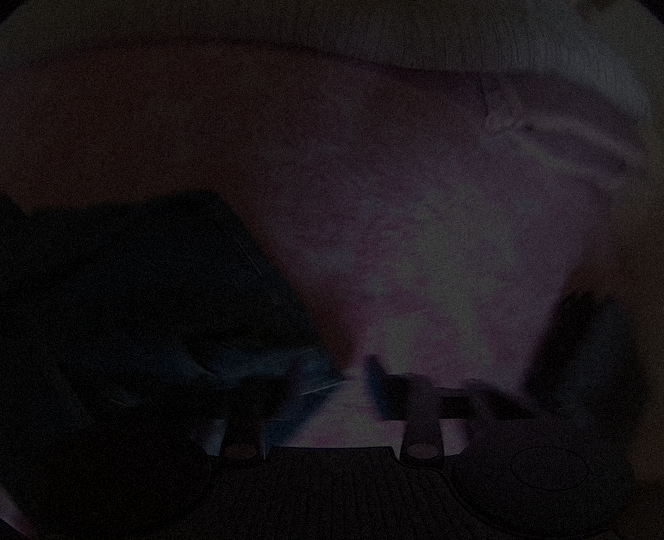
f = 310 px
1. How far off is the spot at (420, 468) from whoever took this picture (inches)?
2.1 inches.
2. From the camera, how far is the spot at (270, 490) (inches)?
1.9 inches.
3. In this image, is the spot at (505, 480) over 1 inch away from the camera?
Yes.
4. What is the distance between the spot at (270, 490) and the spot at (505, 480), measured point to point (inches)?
1.7 inches.
